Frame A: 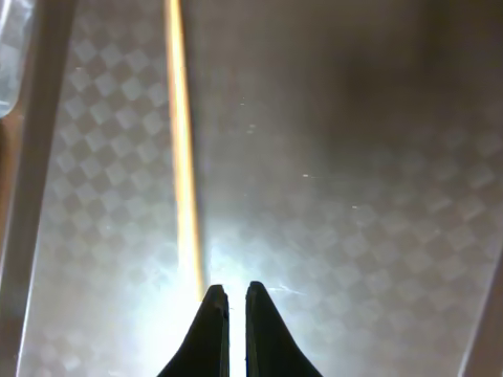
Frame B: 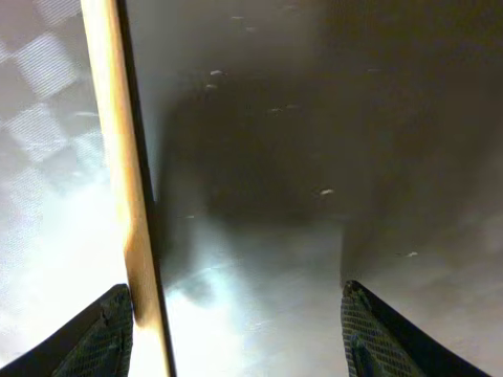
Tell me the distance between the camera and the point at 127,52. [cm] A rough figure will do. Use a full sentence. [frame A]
The point at 127,52 lies at roughly 20 cm from the camera.
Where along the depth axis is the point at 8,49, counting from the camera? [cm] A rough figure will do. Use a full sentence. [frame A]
The range from the camera to the point at 8,49 is 19 cm.
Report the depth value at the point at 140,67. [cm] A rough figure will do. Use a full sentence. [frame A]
The distance from the camera to the point at 140,67 is 20 cm.
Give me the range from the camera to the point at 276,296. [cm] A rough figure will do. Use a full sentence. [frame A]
Looking through the camera, the point at 276,296 is about 20 cm away.
